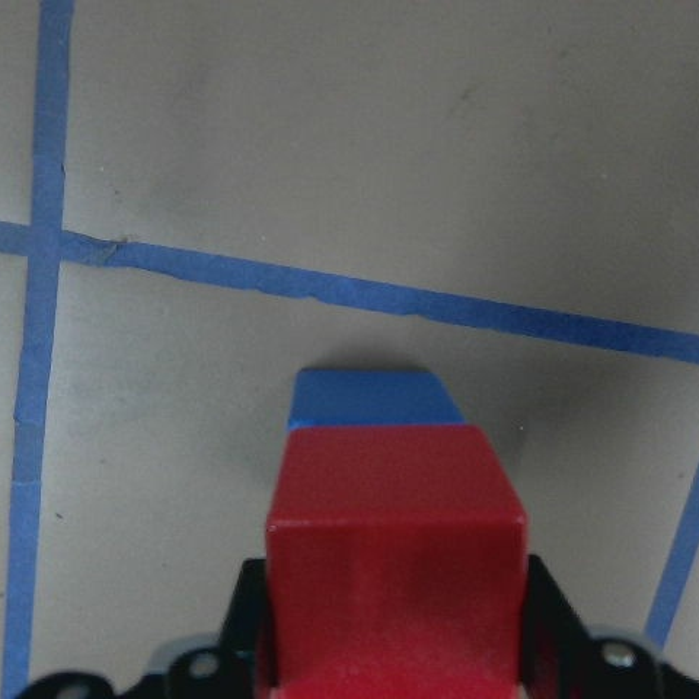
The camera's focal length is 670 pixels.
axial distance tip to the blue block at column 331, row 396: 0.046 metres
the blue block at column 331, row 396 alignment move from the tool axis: left: 0.015 metres and up: 0.041 metres
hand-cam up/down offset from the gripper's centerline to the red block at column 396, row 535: up: 0.028 metres
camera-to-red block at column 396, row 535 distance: 0.125 metres
